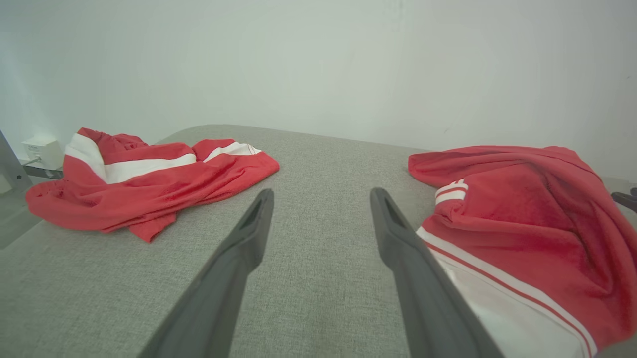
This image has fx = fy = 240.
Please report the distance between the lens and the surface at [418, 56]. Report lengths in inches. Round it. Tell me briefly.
About 21 inches from the camera.

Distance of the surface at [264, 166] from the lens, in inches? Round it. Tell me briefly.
That's 13 inches.

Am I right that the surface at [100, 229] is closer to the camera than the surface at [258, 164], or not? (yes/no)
Yes

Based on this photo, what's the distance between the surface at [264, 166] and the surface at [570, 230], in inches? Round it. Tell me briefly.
Roughly 13 inches.

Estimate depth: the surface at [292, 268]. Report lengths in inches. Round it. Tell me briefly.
Estimated at 8 inches.

